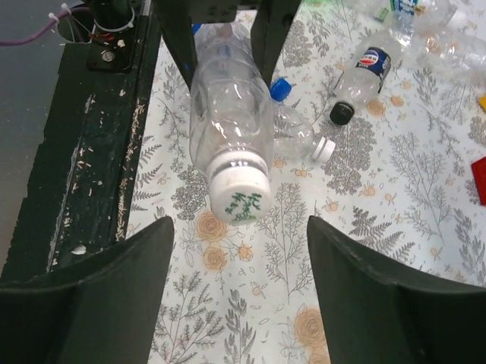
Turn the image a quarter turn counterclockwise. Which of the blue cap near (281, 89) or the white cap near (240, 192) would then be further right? the white cap
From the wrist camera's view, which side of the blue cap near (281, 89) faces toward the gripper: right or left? left
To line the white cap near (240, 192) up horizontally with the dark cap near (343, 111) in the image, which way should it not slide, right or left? left
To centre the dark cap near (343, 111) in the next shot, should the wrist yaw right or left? right
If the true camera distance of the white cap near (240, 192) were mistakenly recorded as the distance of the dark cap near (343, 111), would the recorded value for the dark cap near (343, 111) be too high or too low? too low
